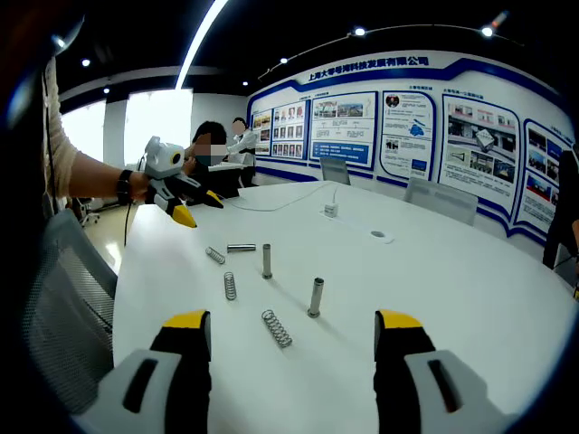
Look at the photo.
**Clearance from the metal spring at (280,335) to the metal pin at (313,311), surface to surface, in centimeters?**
4 cm

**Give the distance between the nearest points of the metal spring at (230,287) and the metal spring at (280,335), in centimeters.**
5 cm

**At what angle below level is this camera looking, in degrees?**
20 deg

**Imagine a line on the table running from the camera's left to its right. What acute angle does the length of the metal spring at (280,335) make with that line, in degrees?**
60 deg

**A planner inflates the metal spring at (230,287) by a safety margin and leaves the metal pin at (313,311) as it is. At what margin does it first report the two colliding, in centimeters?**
10 cm

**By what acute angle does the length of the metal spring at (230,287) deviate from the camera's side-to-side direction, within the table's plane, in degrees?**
70 deg

